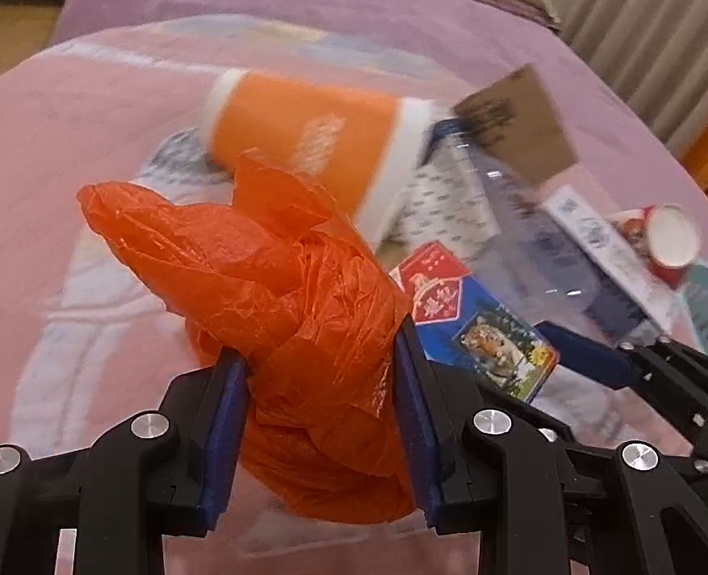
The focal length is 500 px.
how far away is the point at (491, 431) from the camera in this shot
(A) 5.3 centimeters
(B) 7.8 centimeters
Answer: B
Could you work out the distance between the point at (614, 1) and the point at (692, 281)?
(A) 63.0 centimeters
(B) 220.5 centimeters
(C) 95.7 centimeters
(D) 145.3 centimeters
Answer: B
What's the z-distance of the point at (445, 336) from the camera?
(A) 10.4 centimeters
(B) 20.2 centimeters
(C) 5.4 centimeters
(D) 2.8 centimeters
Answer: B
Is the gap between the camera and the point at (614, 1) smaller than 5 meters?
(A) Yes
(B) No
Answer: A
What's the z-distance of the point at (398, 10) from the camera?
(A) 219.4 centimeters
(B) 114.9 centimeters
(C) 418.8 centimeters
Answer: B
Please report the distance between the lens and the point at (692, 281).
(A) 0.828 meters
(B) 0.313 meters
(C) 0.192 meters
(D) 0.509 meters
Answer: D
